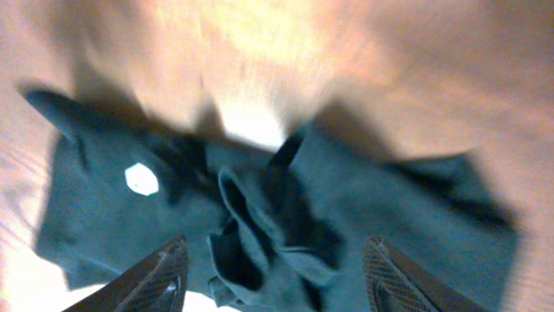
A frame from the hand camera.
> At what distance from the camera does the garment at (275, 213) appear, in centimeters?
approximately 19.3 centimetres
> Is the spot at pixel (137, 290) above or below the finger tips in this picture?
below
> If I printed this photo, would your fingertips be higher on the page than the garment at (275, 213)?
no
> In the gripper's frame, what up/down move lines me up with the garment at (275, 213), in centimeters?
4.6 centimetres down
